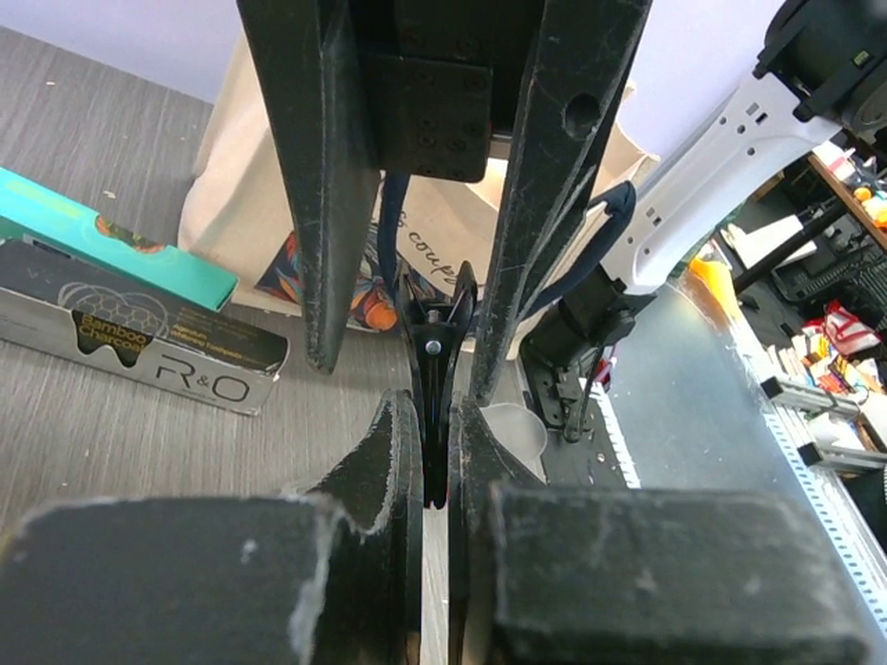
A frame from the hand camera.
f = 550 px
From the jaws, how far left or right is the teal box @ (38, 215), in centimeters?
left 26.3 cm

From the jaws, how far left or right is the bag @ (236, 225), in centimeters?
left 14.6 cm

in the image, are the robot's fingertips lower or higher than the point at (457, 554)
higher

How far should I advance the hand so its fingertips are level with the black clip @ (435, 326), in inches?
about 0.7 in

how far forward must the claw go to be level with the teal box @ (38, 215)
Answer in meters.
about 0.209 m

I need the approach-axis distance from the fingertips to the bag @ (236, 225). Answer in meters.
about 0.233 m

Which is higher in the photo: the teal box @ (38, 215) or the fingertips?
the teal box @ (38, 215)

